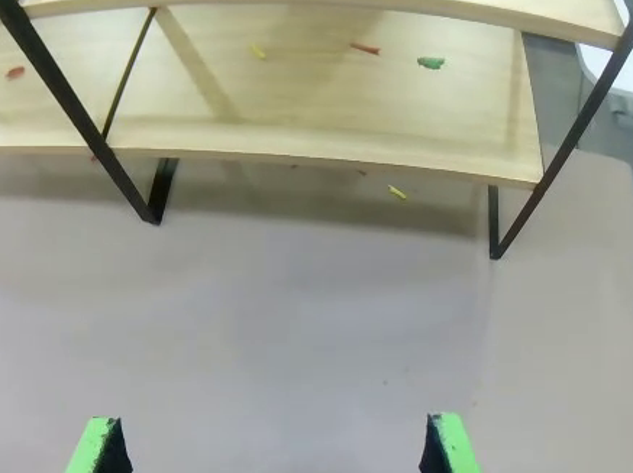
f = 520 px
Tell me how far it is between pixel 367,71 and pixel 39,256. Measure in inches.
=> I get 17.7 in.
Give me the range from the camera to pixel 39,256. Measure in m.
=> The depth is 0.596 m.
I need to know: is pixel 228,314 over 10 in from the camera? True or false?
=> true
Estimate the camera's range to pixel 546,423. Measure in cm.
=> Close to 49.7 cm.
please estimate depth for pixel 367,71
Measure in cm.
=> Pixel 367,71 sits about 48.3 cm away.
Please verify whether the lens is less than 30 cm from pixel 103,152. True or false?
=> false
